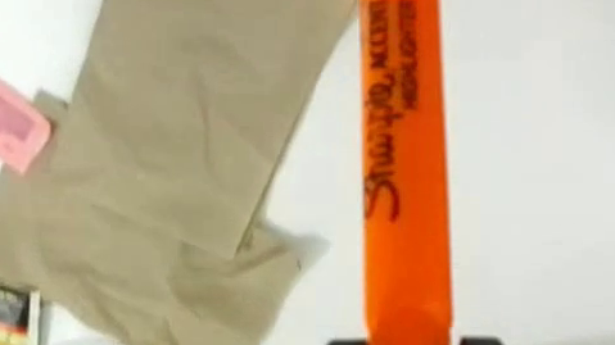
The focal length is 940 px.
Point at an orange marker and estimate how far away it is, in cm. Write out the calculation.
Position in the image: (407, 201)
Endpoints: (364, 218), (447, 214)
Apparent span = √((447 - 364)² + (218 - 214)²) = 83 px
Physical span ≈ 1.5 cm
Distance from the camera = focal length × physical span / apparent span = 940 × 1.5 / 83 = 17.0 cm
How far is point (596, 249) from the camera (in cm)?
47.5
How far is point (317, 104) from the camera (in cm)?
45.2
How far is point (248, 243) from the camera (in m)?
0.49
